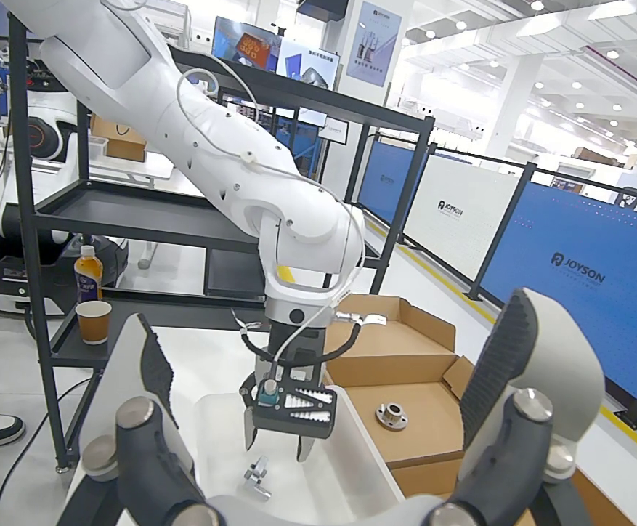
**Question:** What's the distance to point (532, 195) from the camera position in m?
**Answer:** 2.14

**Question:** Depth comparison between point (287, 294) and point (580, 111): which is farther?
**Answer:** point (580, 111)

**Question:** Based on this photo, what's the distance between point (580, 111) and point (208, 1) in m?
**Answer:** 6.26

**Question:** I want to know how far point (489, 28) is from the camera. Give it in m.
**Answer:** 4.83

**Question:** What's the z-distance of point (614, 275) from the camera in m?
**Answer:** 1.66

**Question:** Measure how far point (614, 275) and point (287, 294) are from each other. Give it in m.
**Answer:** 2.03

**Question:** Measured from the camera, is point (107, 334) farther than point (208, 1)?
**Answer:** No.

